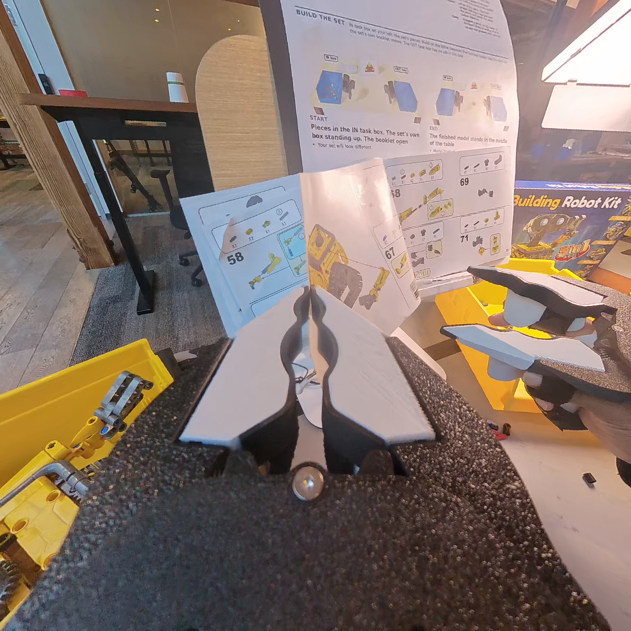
<question>Depth-wise, pixel 622,397 or pixel 419,278: which comes first? Reply in plain English.</question>
<answer>In the comparison between pixel 622,397 and pixel 419,278, the closer to the camera is pixel 622,397.</answer>
<question>From the camera, how far is pixel 161,223? Roughly is fine. Reply in plain English.</question>
<answer>The distance from the camera to pixel 161,223 is 9 feet.</answer>
<question>Depth estimate for pixel 141,17, please. Roughly is fine. Reply in plain English.</question>
<answer>In this image, the depth of pixel 141,17 is roughly 8 feet.</answer>
<question>How far from the camera would you say pixel 84,89 is? Roughly is fine. Reply in plain English.</question>
<answer>The distance between the camera and pixel 84,89 comes out to 8 feet.</answer>
<question>depth of pixel 65,129
Roughly is fine. Reply in plain English.</question>
<answer>From the look of it, pixel 65,129 is 8 feet from the camera.</answer>
<question>Pixel 84,89 to pixel 419,278, how far? Roughly is fine. Reply in plain English.</question>
<answer>From pixel 84,89 to pixel 419,278 it is 12 feet.</answer>
<question>In three-dimensional space, how far apart are pixel 161,223 and pixel 141,17? Roughly is fine. Reply in plain English.</question>
<answer>As the crow flies, pixel 161,223 to pixel 141,17 is 6 feet.</answer>
<question>how far away is pixel 385,11 from pixel 65,129
Roughly is fine. Reply in plain English.</question>
<answer>Going straight from pixel 65,129 to pixel 385,11 covers 11 feet.</answer>
